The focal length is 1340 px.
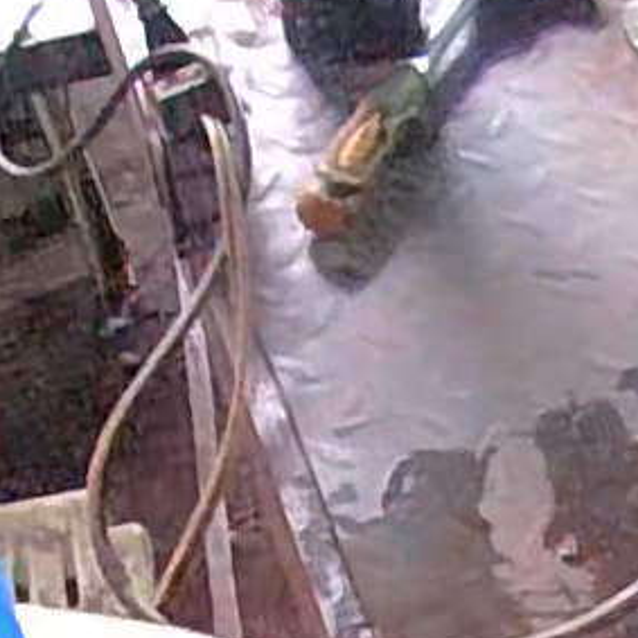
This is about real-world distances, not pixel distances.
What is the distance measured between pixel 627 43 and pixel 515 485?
295mm

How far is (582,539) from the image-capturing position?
0.524m

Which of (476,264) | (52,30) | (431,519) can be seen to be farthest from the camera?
(52,30)

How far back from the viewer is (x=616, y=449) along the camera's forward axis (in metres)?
0.548

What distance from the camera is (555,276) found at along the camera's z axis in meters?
0.611

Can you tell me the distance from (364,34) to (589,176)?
0.143m

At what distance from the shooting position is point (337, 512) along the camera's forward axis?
53.6 cm

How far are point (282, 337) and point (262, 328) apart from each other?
0.010 meters

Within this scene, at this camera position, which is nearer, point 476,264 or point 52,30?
point 476,264

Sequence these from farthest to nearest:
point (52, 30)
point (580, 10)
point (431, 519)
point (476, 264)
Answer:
point (52, 30)
point (580, 10)
point (476, 264)
point (431, 519)

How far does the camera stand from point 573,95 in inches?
26.96

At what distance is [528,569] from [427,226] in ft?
0.583

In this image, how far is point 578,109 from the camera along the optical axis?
67.7 cm

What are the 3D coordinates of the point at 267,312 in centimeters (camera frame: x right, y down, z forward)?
(-2.3, -0.3, 60.2)

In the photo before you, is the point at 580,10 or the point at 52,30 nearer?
the point at 580,10

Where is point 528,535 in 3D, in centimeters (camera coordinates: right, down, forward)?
(8.1, 8.2, 52.6)

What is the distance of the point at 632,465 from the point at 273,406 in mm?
148

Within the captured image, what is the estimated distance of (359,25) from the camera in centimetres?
69.5

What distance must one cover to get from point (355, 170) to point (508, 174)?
8.3 cm

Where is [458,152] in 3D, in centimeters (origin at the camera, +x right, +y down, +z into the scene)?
(6.9, -8.2, 65.9)

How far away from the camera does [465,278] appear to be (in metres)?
0.610

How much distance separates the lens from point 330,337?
0.588 m

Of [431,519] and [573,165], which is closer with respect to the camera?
[431,519]
